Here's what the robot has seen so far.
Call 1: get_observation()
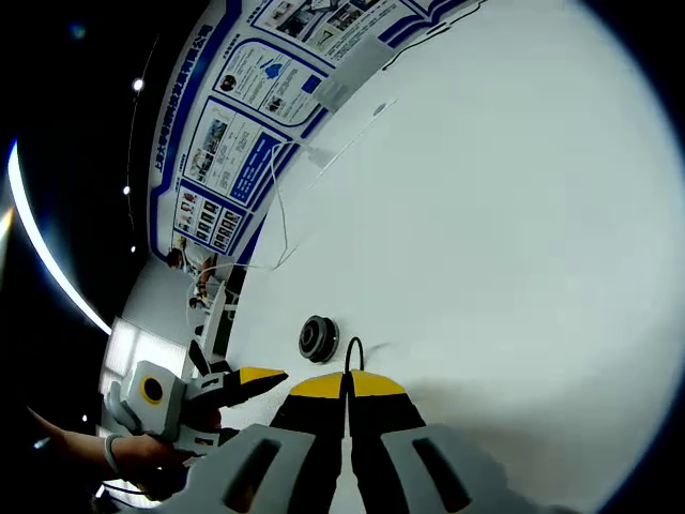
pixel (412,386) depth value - 11.9 cm
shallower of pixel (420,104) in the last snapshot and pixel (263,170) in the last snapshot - Pixel (420,104) in the last snapshot
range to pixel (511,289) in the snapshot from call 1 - 9.6 cm
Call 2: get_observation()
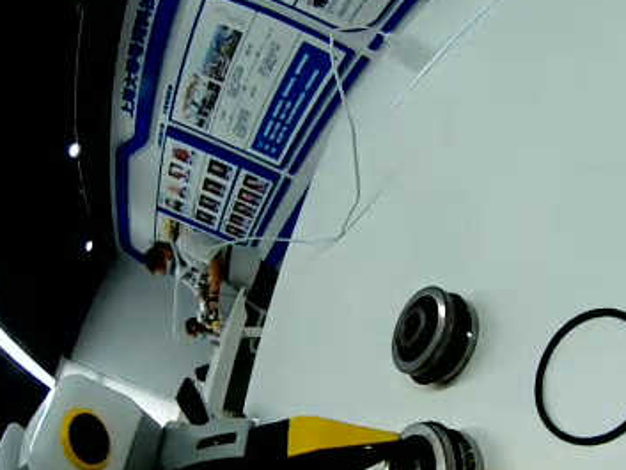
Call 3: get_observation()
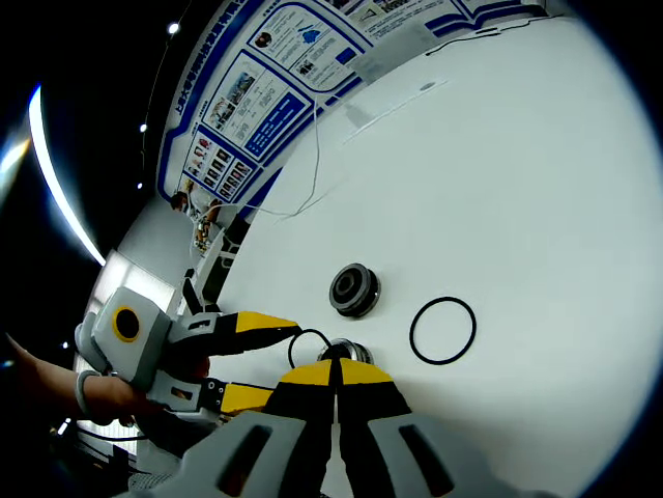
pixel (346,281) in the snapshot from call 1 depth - 22.7 cm
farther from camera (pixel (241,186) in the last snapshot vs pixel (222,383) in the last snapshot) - Pixel (241,186) in the last snapshot
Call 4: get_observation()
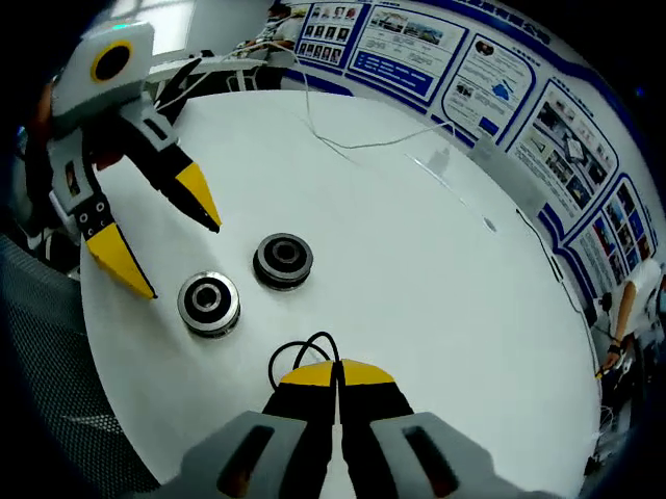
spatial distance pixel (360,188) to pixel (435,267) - 14.0 cm
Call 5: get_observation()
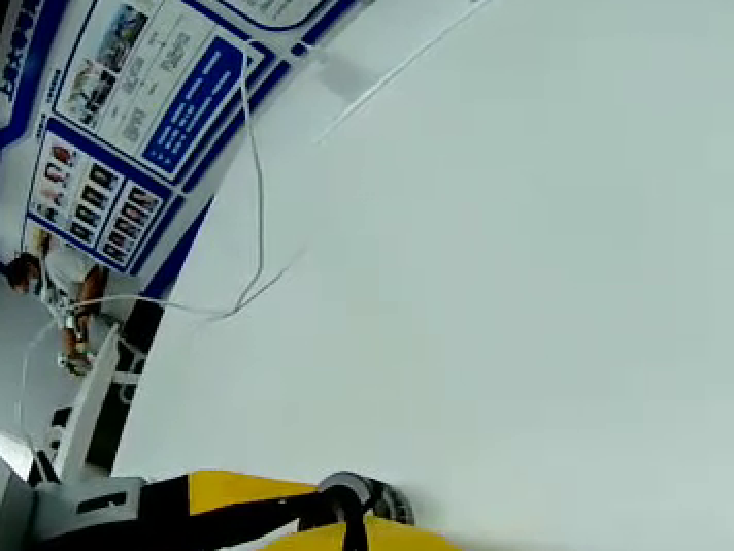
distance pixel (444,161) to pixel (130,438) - 52.0 cm
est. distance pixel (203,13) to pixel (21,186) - 211.9 cm
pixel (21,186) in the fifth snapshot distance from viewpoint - 259.3 cm
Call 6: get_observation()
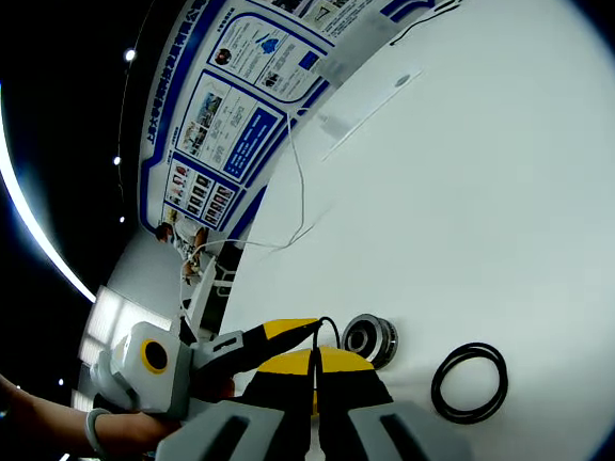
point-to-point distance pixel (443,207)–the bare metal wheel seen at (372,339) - 11.9 cm
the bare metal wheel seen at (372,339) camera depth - 13.7 cm
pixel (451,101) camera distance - 20.1 cm
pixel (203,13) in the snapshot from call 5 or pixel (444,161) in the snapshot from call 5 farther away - Pixel (203,13) in the snapshot from call 5
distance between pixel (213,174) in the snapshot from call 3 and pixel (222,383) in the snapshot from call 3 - 353.3 cm
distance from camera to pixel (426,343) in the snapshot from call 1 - 12.6 cm
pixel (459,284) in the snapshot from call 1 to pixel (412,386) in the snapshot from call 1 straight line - 6.8 cm
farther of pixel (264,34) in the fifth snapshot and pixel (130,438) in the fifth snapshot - Pixel (264,34) in the fifth snapshot
